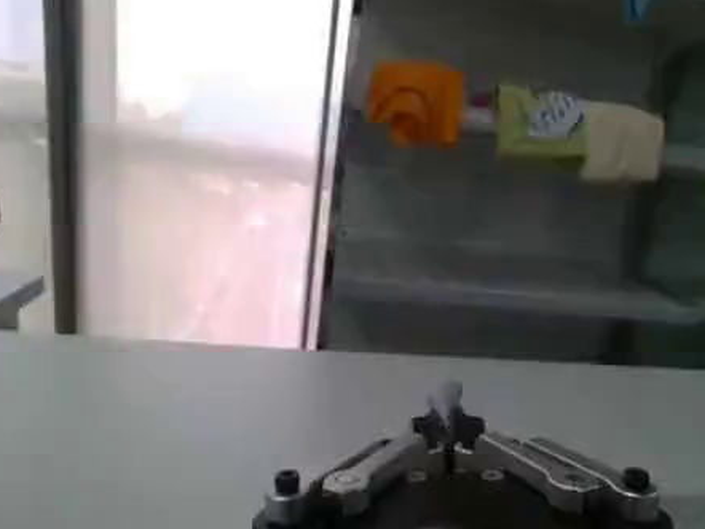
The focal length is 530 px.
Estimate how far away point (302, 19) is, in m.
1.419
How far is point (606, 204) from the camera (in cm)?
153.8
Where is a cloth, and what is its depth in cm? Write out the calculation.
Pixel: (417, 90)
Endpoints: (367, 103), (463, 103)
Size in pixels = 463 - 367 = 96 px
Actual size ~ 18.2 cm
Depth = focal length * actual size / size in pixels = 530 * 18.2 / 96 = 100.5 cm
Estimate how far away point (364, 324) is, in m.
1.449
